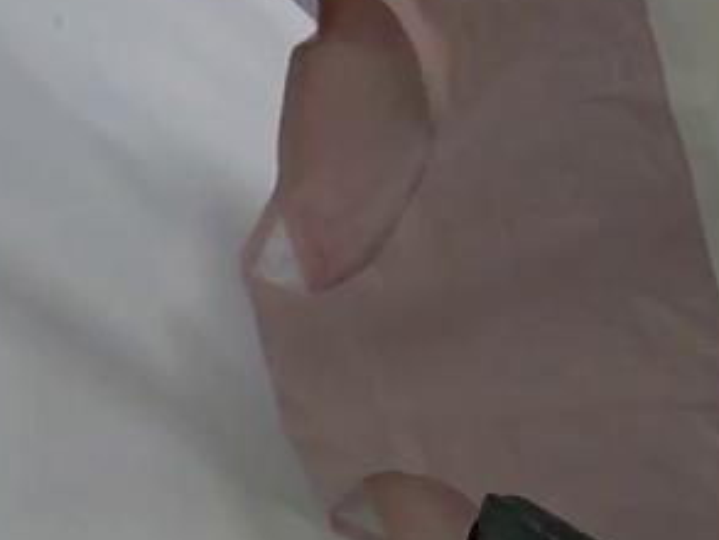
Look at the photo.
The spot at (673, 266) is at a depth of 302 millimeters.
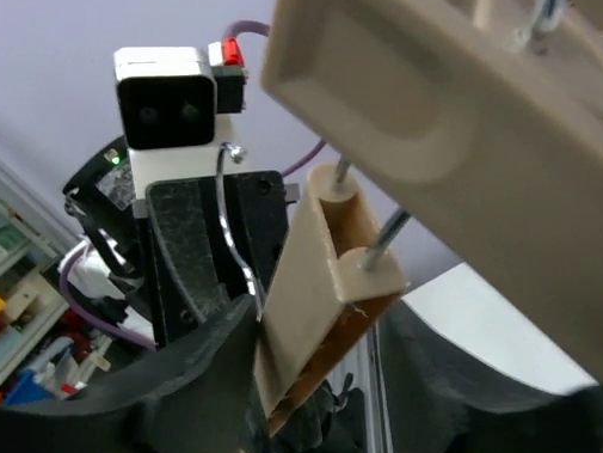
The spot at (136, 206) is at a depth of 225 millimeters.
